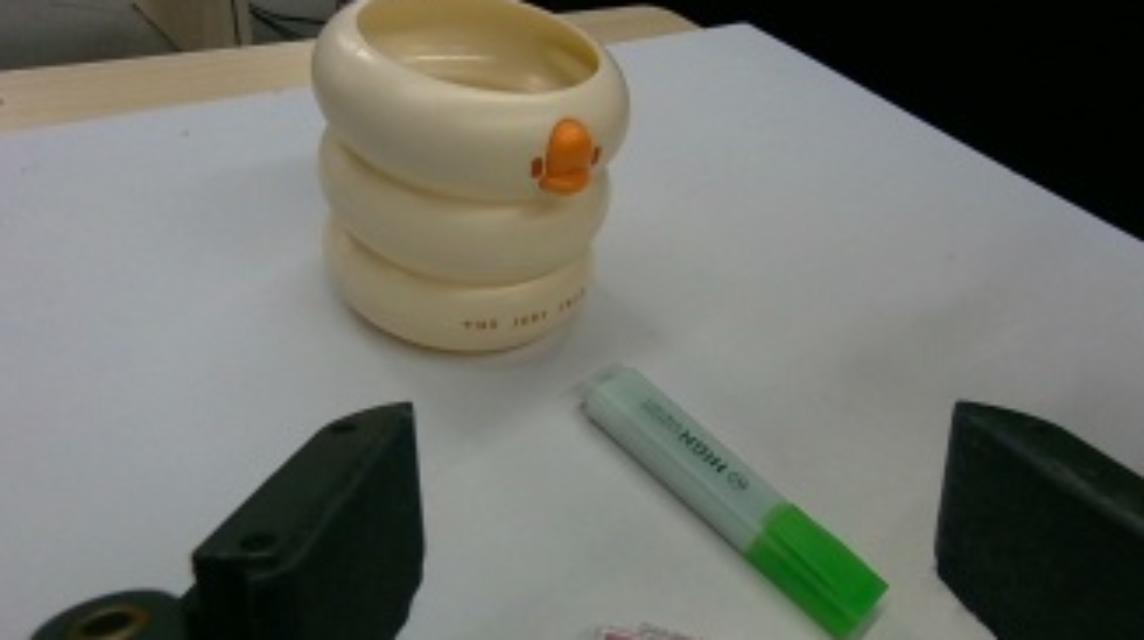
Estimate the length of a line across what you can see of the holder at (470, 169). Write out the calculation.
Physical span ≈ 9.4 cm
Edge pixels: (320, 169), (606, 169)
Span in pixels = 606 - 320 = 286 px
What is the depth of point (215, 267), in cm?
28.8
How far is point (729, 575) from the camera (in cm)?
24.1
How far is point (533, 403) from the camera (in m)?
0.274
